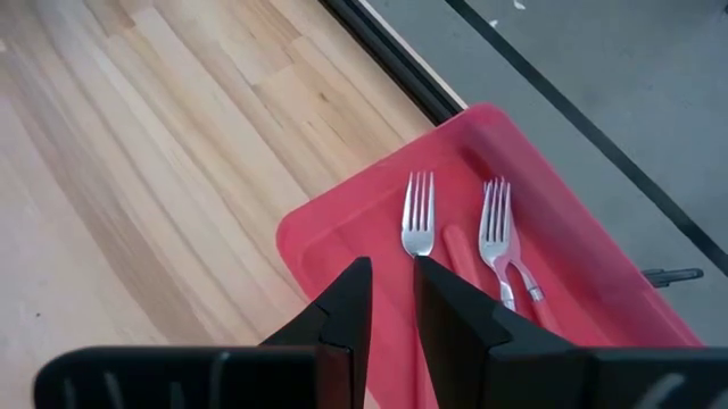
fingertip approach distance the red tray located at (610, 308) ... 13.5 centimetres
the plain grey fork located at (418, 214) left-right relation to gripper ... Right
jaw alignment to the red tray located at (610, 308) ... Right: 17.5 centimetres; down: 11.2 centimetres
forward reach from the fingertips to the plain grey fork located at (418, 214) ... 18.0 centimetres
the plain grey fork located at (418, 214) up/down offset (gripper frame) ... Down: 5.4 centimetres
